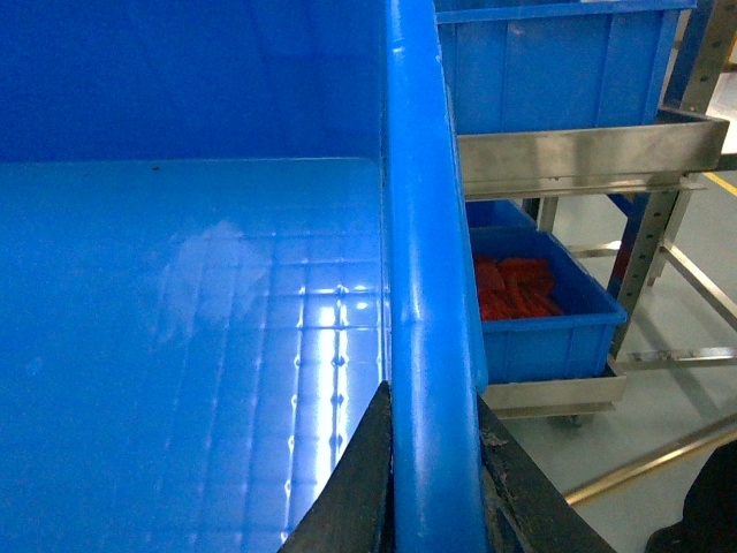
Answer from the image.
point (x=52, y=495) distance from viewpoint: 8.8 inches
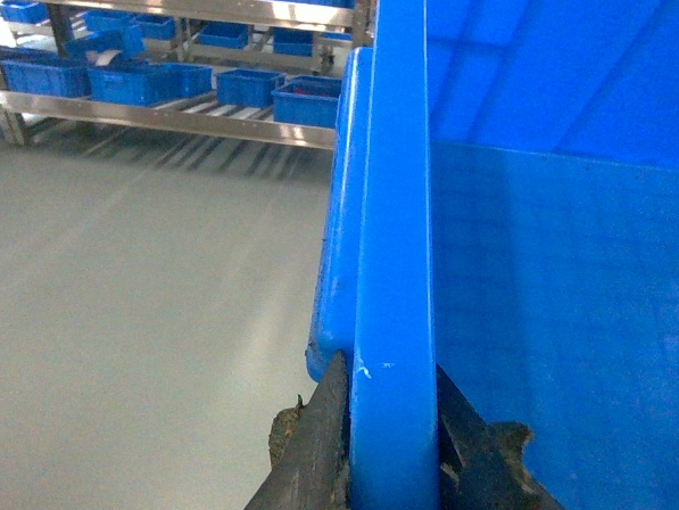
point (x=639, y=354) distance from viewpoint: 10.3 inches
